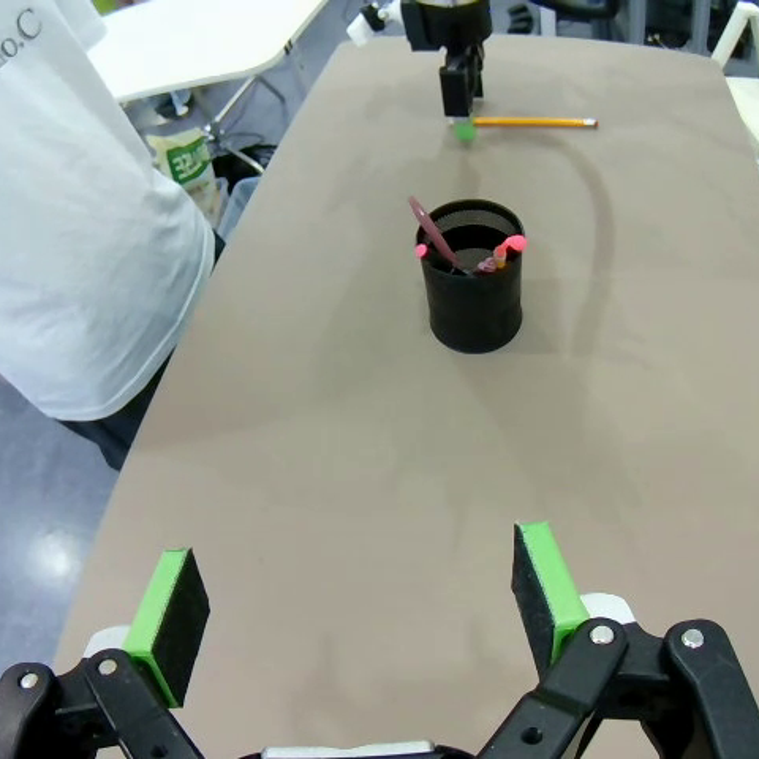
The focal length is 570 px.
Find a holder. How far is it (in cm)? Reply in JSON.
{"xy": [473, 299], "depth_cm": 42.0}
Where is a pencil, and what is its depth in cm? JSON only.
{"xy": [533, 122], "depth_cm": 61.2}
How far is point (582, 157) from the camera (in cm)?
57.4
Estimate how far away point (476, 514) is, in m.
0.413
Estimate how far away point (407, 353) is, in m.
0.496
